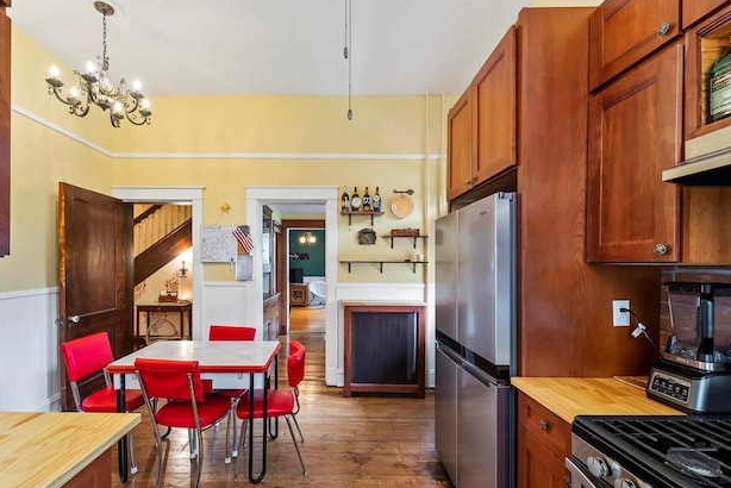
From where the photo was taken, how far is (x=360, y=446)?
271 cm

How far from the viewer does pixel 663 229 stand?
1.24 metres

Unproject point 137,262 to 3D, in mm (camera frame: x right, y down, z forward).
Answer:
(-3767, 304, 5876)

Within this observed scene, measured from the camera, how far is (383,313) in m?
3.68

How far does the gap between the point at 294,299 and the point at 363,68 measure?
7788mm

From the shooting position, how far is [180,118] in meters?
4.00

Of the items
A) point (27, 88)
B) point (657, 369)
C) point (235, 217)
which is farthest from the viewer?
point (235, 217)

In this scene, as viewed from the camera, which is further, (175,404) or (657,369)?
(175,404)

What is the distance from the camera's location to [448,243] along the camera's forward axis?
2.18m

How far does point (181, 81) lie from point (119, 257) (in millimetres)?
1978

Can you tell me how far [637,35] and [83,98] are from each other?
14.5 feet

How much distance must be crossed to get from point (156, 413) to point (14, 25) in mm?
3198

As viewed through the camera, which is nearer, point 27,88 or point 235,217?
point 27,88

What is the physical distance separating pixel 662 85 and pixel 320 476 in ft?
9.00

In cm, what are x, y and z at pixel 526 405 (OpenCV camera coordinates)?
(69, 69, 151)

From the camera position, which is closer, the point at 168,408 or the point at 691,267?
the point at 691,267

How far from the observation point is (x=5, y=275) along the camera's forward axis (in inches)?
108

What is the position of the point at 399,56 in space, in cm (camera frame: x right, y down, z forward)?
(31, -173, 324)

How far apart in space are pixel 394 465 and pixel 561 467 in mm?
1480

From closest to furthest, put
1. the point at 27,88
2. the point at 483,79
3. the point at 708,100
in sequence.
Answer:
1. the point at 708,100
2. the point at 483,79
3. the point at 27,88

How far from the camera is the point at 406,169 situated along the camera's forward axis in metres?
4.03

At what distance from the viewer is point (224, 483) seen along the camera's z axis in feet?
7.51

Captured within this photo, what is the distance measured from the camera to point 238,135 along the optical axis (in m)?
4.02
